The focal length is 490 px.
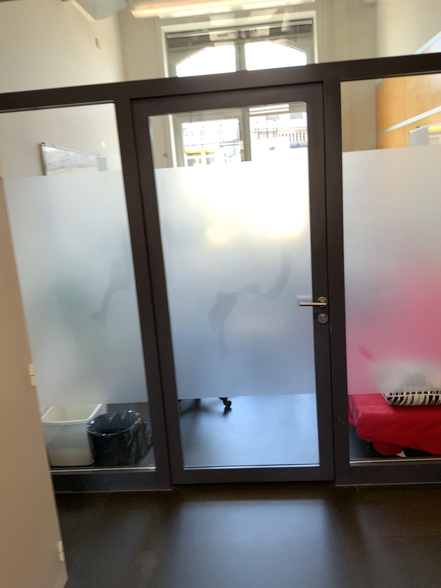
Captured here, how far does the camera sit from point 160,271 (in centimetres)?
253

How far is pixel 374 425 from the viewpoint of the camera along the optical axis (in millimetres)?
2668

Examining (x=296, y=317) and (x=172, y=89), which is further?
(x=296, y=317)

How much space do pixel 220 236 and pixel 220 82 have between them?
0.73m

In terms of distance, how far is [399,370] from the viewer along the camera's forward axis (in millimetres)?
2555

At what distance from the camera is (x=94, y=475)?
9.04ft

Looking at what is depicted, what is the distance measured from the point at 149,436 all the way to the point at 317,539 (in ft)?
3.40

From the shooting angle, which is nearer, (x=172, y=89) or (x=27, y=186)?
(x=172, y=89)

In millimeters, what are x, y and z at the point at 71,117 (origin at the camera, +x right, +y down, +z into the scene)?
(-1203, -1382, 3971)

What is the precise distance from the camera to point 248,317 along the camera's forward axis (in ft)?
8.41

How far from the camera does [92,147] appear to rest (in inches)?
164

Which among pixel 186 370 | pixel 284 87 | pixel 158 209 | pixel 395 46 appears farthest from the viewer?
pixel 395 46

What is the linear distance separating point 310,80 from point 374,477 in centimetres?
203

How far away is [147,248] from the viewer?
2.49 metres

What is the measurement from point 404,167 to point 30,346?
6.94 ft

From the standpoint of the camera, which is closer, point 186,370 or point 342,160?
point 342,160

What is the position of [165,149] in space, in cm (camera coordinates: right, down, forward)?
(-27, -68, 242)

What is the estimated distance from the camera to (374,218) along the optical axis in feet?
7.85

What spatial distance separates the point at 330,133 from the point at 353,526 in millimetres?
1849

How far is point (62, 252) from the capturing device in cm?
254

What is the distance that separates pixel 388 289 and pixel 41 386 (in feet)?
6.31

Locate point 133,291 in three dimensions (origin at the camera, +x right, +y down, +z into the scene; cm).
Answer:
(-45, 2, 255)

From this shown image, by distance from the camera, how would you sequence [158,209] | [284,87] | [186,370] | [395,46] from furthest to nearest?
[395,46] → [186,370] → [158,209] → [284,87]
